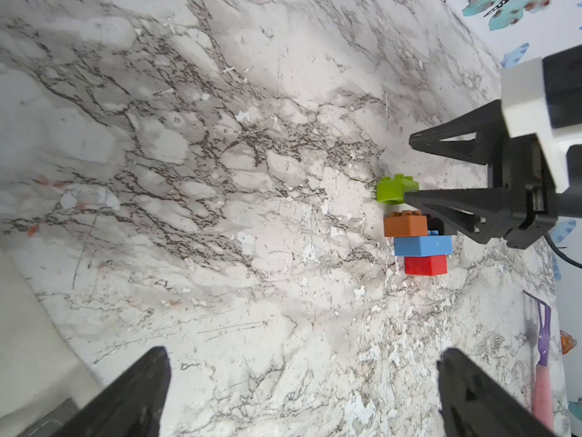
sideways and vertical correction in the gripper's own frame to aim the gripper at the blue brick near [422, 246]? In the tool frame, pointing the fingers straight at the blue brick near [422, 246] calls for a shift of 4.7 inches to the right and 3.4 inches down.
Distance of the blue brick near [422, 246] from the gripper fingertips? Distance is 9.0 inches.
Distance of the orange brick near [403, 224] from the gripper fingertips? Distance is 8.7 inches.
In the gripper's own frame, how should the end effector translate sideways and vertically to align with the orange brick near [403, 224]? Shift 4.0 inches to the right and 2.7 inches down.
